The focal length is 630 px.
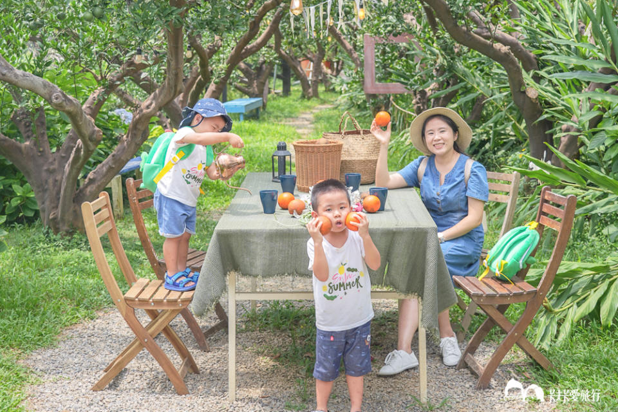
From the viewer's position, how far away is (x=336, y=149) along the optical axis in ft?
12.5

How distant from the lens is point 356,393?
303 centimetres

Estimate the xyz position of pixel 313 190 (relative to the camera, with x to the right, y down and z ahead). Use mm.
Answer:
(19, -70, 2900)

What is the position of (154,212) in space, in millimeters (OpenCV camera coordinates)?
(-1783, 78, 7223)

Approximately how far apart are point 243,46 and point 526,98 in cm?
310

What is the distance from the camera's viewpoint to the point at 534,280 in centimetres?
393

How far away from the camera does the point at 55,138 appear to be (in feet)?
23.1

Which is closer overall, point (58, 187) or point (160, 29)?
point (160, 29)

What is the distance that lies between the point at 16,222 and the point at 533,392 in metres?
5.58

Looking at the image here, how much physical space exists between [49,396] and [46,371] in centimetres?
33

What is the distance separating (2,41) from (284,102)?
14975 millimetres

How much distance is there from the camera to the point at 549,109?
5.41 meters

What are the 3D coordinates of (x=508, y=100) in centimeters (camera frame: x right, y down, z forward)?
(222, -117, 698)

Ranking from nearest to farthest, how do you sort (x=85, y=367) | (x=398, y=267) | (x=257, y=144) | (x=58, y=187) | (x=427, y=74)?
(x=398, y=267) < (x=85, y=367) < (x=58, y=187) < (x=427, y=74) < (x=257, y=144)

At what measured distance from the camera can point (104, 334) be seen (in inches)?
168

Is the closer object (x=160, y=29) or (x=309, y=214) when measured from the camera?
(x=309, y=214)

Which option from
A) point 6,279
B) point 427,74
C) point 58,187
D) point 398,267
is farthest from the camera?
point 427,74

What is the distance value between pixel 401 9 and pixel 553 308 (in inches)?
190

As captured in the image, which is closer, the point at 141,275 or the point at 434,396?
the point at 434,396

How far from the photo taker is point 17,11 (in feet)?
18.0

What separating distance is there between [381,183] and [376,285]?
35.4 inches

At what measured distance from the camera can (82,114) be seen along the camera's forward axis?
17.0 feet

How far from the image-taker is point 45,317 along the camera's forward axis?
14.4ft
